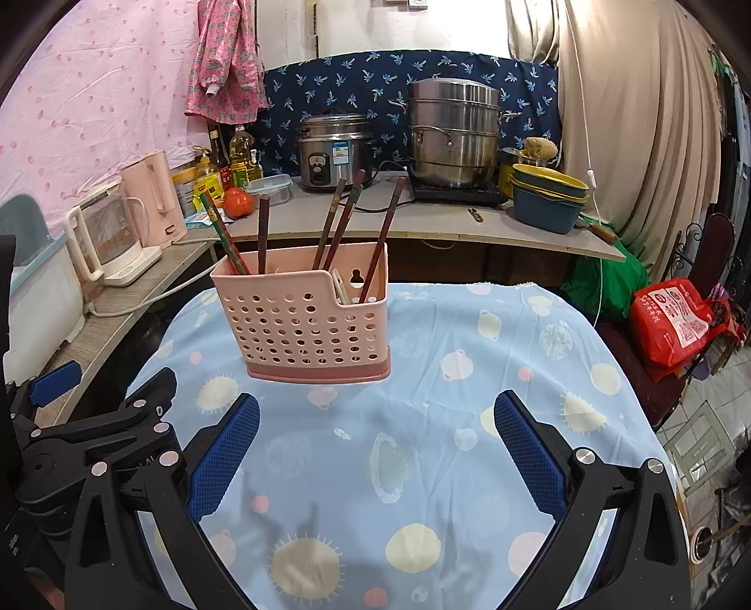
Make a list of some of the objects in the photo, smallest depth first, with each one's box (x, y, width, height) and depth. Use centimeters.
- wooden chopstick: [258, 195, 12, 79]; 19.6 cm
- wooden chopstick: [322, 169, 44, 102]; 28.1 cm
- pink plastic utensil basket: [211, 243, 179, 140]; 29.1 cm
- blue plastic basin: [513, 186, 70, 48]; 60.2 cm
- stainless steel steamer pot: [408, 78, 112, 110]; 62.2 cm
- red tomato: [223, 187, 32, 33]; 72.1 cm
- silver rice cooker: [299, 114, 73, 77]; 77.0 cm
- clear plastic container: [244, 174, 48, 35]; 77.5 cm
- cooking oil bottle: [229, 125, 33, 64]; 86.1 cm

